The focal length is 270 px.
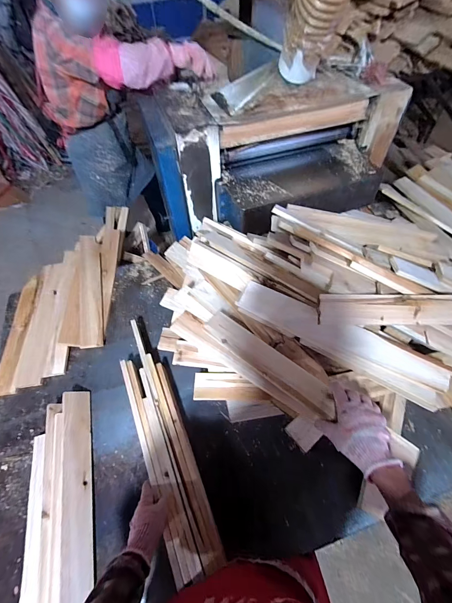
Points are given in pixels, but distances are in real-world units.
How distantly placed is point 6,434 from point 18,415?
53 millimetres

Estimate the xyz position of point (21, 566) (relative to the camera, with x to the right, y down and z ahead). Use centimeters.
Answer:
(-44.2, 57.2, 57.9)

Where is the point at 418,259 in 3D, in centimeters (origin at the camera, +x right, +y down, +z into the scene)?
(55.5, -11.9, 78.2)

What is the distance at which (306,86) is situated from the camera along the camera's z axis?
2.754 feet

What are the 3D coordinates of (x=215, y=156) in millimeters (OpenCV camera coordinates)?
(-33, -454, 864)

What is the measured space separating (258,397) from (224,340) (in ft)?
0.675

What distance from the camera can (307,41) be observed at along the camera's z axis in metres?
0.697

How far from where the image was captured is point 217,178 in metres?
0.921

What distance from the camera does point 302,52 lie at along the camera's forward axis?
0.710m

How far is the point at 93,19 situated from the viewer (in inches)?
42.38

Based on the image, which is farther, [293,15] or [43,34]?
[43,34]

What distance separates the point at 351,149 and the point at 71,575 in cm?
144.0

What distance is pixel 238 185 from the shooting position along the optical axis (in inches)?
35.93

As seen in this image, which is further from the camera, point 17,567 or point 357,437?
point 17,567

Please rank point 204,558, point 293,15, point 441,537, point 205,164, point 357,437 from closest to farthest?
point 441,537 < point 357,437 < point 204,558 < point 293,15 < point 205,164

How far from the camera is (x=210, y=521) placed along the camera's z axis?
57.3 centimetres

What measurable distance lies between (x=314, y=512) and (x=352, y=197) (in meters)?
0.953

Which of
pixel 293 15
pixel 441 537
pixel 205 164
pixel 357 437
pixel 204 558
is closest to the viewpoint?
pixel 441 537

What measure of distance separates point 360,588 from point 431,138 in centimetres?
285.3

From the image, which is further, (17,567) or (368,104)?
(368,104)

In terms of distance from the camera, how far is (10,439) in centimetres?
73.5

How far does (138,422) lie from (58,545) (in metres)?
0.273

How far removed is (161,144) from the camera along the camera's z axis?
805 millimetres
